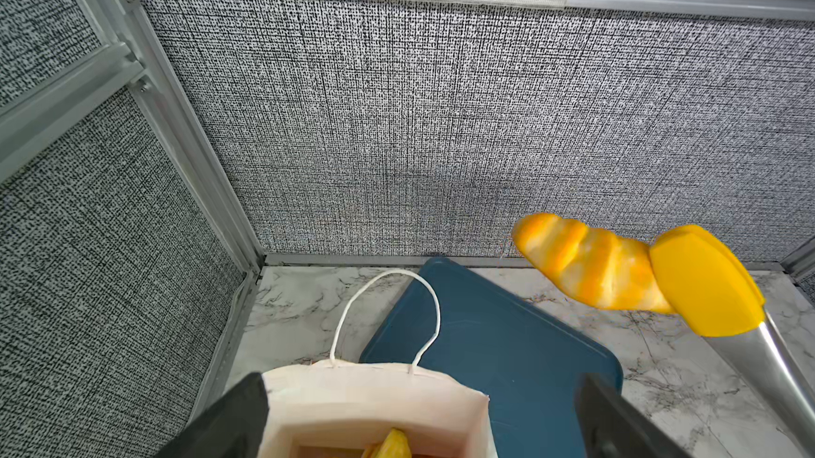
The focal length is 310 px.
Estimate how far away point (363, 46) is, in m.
0.401
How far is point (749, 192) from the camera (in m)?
0.564
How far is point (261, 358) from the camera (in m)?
0.506
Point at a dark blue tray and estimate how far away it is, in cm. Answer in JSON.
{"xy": [506, 348], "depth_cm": 52.9}
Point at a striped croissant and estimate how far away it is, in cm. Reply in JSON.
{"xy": [597, 265], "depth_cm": 22.5}
